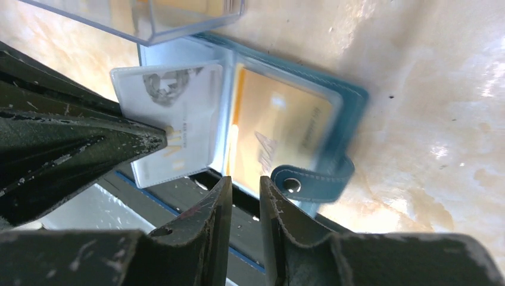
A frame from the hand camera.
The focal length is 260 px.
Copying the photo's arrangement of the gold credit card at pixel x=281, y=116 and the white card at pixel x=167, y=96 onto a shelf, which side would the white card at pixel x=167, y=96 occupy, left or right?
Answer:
Left.
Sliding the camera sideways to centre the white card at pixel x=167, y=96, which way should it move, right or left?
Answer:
Left.
